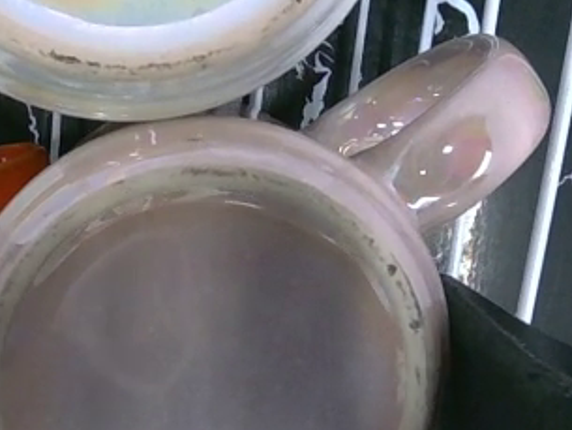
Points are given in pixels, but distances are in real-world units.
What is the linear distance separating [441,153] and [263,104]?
10.2cm

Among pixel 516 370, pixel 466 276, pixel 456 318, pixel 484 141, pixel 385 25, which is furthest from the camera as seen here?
pixel 466 276

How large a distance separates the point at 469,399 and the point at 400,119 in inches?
2.52

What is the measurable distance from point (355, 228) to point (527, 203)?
0.577ft

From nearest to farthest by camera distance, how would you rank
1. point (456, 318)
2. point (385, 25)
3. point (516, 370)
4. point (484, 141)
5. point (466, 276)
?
point (516, 370)
point (456, 318)
point (484, 141)
point (385, 25)
point (466, 276)

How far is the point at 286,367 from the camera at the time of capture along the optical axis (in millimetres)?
114

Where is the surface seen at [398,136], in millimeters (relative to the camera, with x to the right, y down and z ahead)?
(23, -17, 158)

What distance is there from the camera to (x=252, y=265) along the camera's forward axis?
109 mm

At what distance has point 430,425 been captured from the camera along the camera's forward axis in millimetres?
121

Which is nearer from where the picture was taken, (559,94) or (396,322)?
(396,322)

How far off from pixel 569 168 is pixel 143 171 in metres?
0.205

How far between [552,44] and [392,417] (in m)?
0.184

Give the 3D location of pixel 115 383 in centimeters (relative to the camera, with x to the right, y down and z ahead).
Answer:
(-2.6, 2.5, 10.9)

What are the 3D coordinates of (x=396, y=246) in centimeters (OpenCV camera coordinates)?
(1.6, 0.5, 11.1)

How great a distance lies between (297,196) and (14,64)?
0.046 m

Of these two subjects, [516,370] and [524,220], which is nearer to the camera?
[516,370]

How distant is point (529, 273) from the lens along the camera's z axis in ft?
0.893

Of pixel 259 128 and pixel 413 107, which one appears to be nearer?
pixel 259 128

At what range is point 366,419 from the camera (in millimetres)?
117

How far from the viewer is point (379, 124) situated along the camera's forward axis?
164 mm

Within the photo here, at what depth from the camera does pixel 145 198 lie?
104 mm

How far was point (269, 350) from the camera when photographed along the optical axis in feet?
0.370

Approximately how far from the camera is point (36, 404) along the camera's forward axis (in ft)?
0.354
